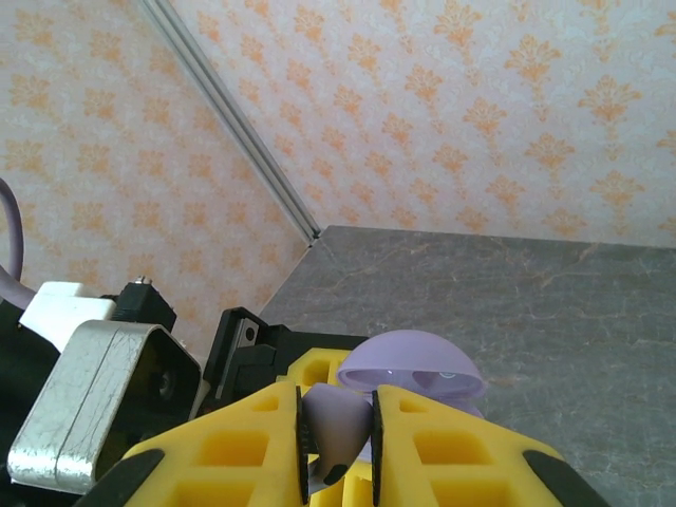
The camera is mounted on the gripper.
the spot at (293, 225) or the spot at (67, 454) in front - the spot at (67, 454)
estimated depth of the spot at (258, 437) - 7.0 centimeters
range to the spot at (376, 222) - 86.4 centimeters
the spot at (293, 225) ↔ the spot at (258, 437) distance - 93.6 centimeters
